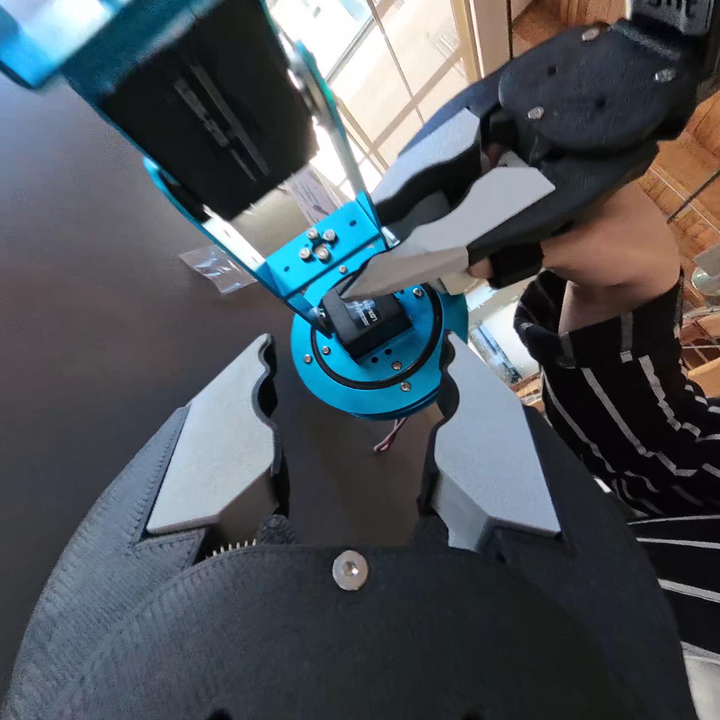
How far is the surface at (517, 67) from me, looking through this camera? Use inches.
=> 5.5 in
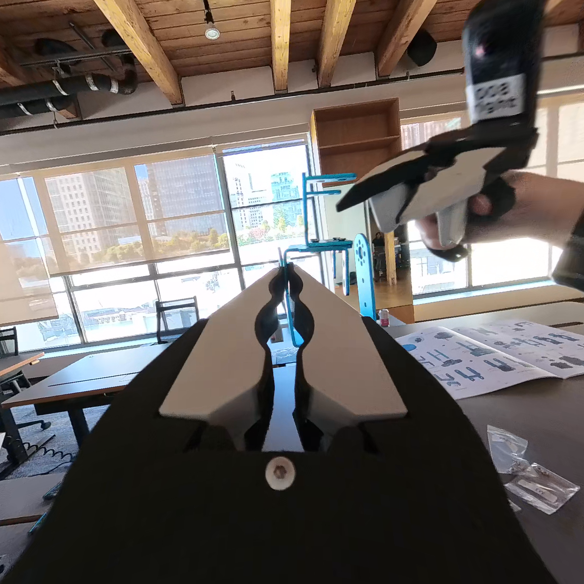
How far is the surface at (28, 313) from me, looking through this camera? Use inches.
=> 140.9 in
